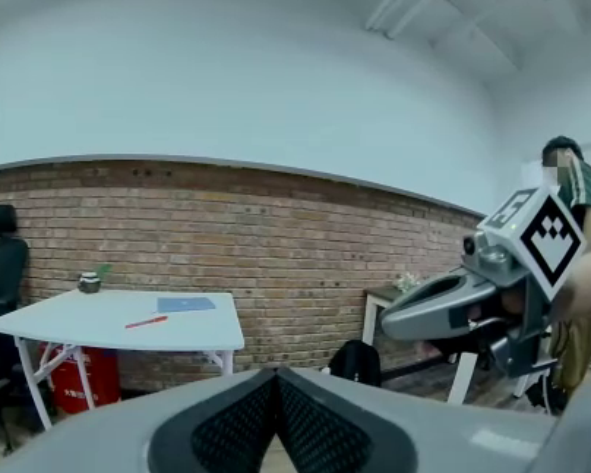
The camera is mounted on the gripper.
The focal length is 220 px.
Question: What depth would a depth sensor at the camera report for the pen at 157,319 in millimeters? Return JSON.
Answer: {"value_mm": 592}

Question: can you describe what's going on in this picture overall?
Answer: it's a room with a brick wall that's plain and pale higher up, and a white table on the left with a small plant and a few stationery items. on the right, a person is partly in view near a grey hand-held gripper with a black and white marker on it. the dark jaws of another gripper show at the bottom edge.

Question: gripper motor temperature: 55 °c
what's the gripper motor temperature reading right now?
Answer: 55 °c

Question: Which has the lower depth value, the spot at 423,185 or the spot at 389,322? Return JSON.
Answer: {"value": "spot at 389,322"}

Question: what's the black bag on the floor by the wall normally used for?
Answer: carrying belongings

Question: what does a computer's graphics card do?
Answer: it handles the calculations needed to draw images and video on the screen.

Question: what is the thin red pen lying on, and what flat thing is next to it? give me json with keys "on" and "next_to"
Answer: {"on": "white table", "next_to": "blue notebook"}

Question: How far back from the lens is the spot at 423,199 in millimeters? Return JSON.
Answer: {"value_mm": 1677}

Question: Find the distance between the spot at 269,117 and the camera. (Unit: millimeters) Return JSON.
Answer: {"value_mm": 1168}

